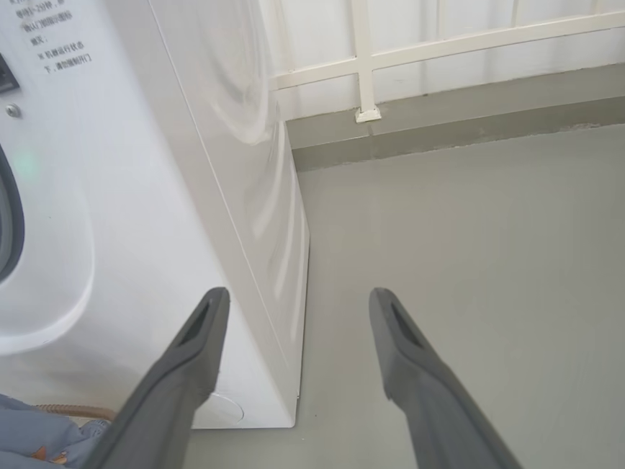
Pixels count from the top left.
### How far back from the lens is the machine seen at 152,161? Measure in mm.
203

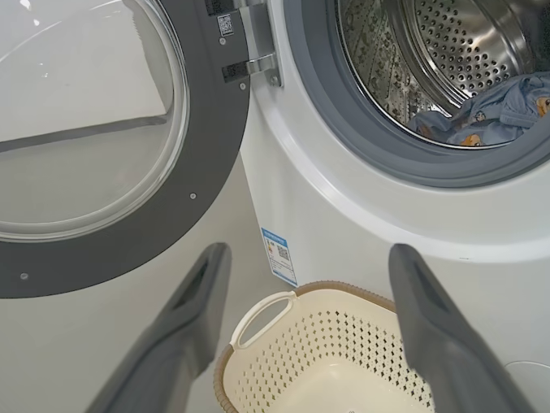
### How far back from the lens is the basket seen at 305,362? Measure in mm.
578

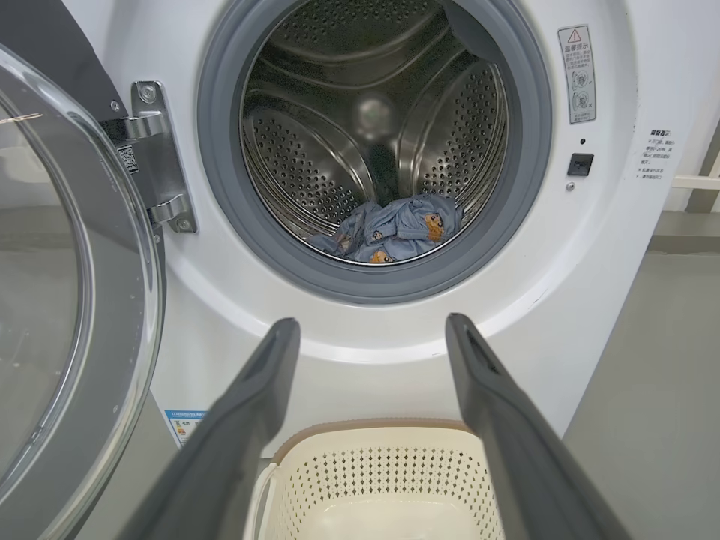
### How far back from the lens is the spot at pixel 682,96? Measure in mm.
285

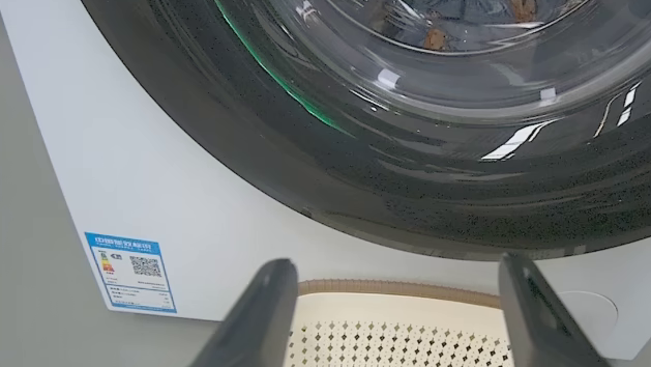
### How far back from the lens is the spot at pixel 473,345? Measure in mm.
460

